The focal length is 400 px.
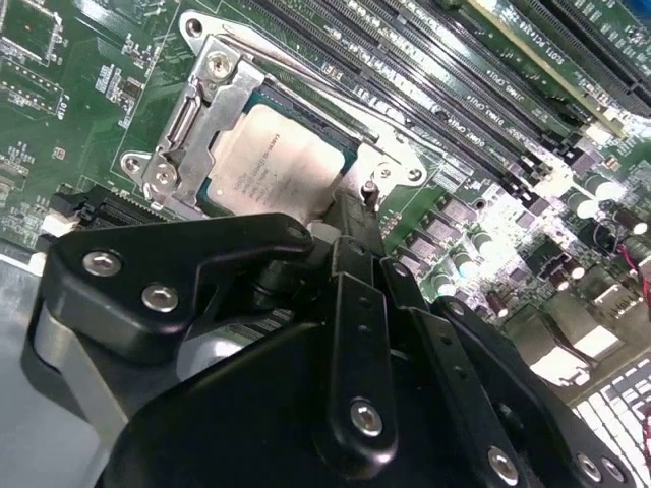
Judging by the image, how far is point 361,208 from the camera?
15.3 cm

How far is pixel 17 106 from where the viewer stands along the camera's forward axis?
0.472 feet

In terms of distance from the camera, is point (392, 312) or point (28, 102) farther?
point (28, 102)

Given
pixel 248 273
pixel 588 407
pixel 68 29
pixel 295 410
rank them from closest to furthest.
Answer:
1. pixel 295 410
2. pixel 248 273
3. pixel 68 29
4. pixel 588 407

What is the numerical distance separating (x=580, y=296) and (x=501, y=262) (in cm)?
3.9

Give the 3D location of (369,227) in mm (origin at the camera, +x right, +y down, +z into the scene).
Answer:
(16, -5, 145)

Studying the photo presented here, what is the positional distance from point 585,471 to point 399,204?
11.1 cm

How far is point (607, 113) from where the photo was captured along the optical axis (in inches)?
5.82

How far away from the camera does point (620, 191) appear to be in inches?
6.58

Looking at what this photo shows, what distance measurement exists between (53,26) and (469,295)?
19.7 centimetres

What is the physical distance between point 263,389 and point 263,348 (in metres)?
0.010

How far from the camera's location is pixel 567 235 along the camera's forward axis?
0.583 feet

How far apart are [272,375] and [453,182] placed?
0.397 ft

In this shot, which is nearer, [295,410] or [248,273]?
[295,410]

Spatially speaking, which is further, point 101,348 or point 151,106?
point 151,106

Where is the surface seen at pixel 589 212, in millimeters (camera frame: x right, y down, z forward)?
(108, -12, 163)

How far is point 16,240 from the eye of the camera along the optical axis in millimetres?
172

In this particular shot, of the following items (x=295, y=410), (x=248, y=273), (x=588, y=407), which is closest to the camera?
(x=295, y=410)

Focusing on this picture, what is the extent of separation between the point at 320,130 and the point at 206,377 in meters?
0.103

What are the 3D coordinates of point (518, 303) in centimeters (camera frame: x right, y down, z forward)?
(9.6, 3.0, 19.7)

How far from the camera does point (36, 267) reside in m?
0.158

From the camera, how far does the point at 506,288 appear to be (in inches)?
7.57

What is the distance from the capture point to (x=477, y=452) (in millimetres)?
65
